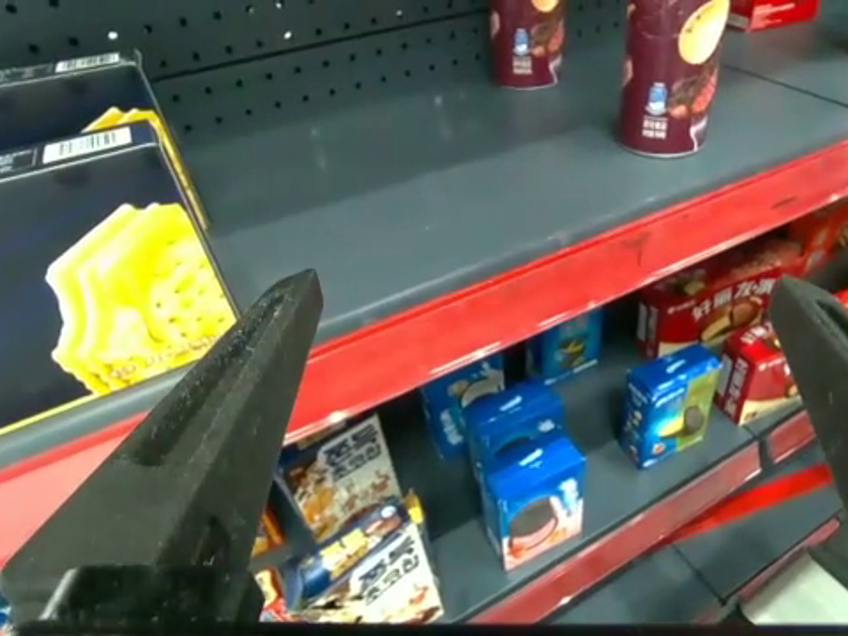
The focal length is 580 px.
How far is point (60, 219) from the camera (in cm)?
22.1
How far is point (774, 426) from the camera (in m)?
0.750
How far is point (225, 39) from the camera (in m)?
0.447
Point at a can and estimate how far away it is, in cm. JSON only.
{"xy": [654, 115], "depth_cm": 39.9}
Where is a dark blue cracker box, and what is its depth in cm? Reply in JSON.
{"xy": [53, 308], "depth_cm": 23.5}
